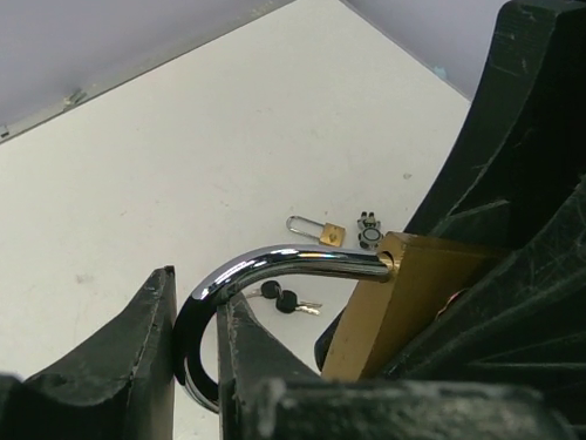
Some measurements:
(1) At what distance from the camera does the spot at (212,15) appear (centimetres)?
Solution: It's 82.8 cm away.
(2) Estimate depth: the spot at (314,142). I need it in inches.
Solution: Approximately 28.3 in.
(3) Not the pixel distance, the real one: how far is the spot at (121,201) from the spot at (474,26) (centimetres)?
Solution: That's roughly 58.0 cm.
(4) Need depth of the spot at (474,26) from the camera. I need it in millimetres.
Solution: 803 mm, roughly.
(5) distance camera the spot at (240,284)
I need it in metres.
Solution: 0.123 m or so.
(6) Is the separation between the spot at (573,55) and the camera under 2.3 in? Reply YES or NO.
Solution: NO
